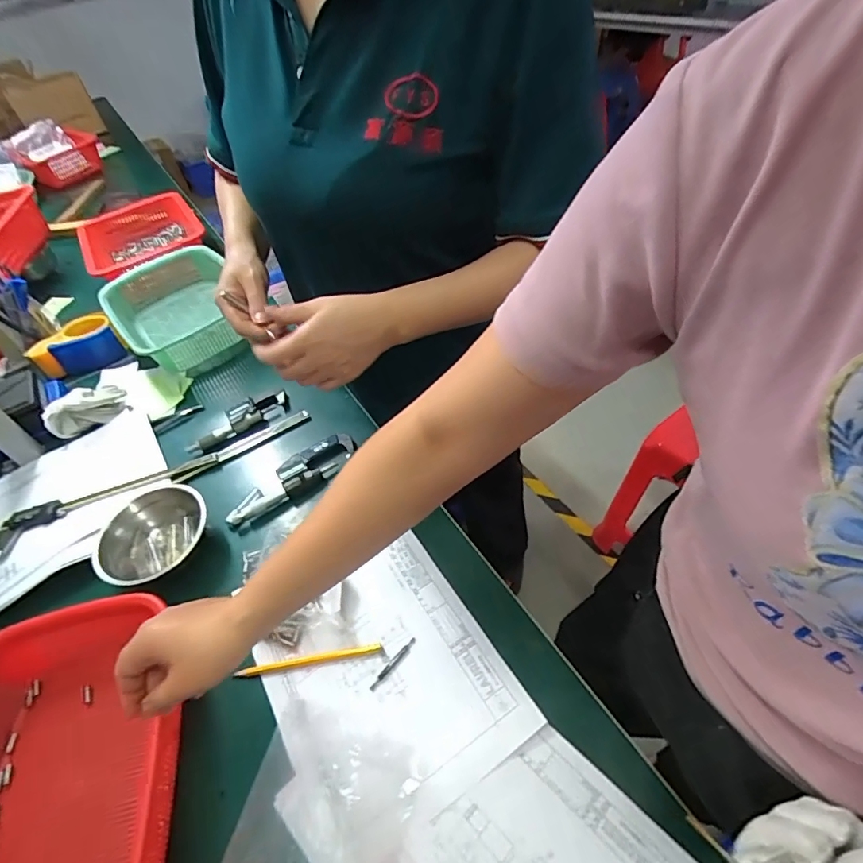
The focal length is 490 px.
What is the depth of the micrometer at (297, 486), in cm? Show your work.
Edge pixels: (227, 523), (352, 440)
Real size across the line of sight ≈ 20.0 cm
Size in pixels = sqrt((352 - 227)^2 + (523 - 440)^2) = 150 px
Depth = focal length * real size / size in pixels = 490 * 20.0 / 150 = 65.3 cm
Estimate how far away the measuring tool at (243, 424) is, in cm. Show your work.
Edge pixels: (186, 450), (288, 395)
Real size across the line of sight ≈ 17.2 cm
Size in pixels = sqrt((288 - 186)^2 + (450 - 395)^2) = 116 px
Depth = focal length * real size / size in pixels = 490 * 17.2 / 116 = 72.7 cm
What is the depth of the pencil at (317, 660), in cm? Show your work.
Edge pixels: (234, 674), (382, 646)
Real size across the line of sight ≈ 15.6 cm
Size in pixels = sqrt((382 - 234)^2 + (674 - 646)^2) = 151 px
Depth = focal length * real size / size in pixels = 490 * 15.6 / 151 = 50.6 cm
